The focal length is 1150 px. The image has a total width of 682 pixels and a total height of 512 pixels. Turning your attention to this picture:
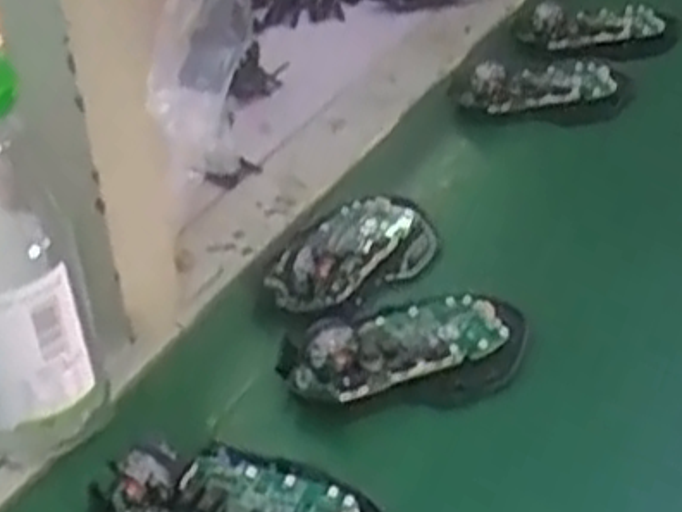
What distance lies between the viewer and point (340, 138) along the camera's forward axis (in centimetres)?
71.6

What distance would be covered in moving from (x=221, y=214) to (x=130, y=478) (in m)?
0.222

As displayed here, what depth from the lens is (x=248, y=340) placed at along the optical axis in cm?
56.3

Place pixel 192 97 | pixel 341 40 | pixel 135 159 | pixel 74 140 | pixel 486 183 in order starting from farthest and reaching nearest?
1. pixel 341 40
2. pixel 486 183
3. pixel 192 97
4. pixel 135 159
5. pixel 74 140

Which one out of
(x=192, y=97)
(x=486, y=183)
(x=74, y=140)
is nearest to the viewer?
(x=74, y=140)

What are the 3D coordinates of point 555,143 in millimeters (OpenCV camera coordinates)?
(134, -70, 711)

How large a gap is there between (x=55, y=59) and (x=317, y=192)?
8.69 inches

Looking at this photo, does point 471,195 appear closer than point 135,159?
No

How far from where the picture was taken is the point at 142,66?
1.909 feet

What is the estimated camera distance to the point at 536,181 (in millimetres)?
709

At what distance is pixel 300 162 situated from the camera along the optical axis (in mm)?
696

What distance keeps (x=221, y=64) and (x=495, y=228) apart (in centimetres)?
19.2

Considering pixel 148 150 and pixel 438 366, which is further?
pixel 148 150

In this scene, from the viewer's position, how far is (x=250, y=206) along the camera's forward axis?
663mm

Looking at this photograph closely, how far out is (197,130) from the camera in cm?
62.0

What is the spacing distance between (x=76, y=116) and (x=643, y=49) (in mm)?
448

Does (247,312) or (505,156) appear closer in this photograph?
(247,312)

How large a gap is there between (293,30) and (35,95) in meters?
0.410

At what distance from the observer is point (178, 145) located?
61.7 cm

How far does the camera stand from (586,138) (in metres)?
0.703

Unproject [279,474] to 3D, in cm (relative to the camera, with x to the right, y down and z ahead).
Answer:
(-2.5, 8.9, 47.5)

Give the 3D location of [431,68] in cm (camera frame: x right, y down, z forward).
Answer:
(6.3, -13.0, 79.6)

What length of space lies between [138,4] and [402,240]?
17.8 cm
